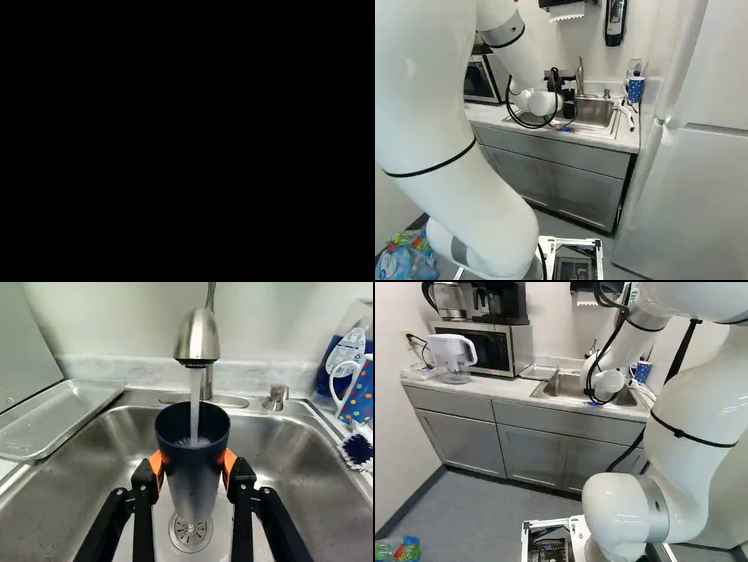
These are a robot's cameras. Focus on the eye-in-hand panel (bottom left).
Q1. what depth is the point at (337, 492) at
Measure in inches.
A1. 9.6

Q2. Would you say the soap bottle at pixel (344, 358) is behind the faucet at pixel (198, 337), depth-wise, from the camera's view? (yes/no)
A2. Yes.

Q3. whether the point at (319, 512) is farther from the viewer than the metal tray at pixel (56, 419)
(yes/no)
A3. No.

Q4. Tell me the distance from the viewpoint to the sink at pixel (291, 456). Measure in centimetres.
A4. 36.3

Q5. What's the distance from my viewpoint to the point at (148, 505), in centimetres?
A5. 11.0

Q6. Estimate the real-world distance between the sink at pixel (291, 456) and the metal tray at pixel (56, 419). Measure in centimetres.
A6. 61.2

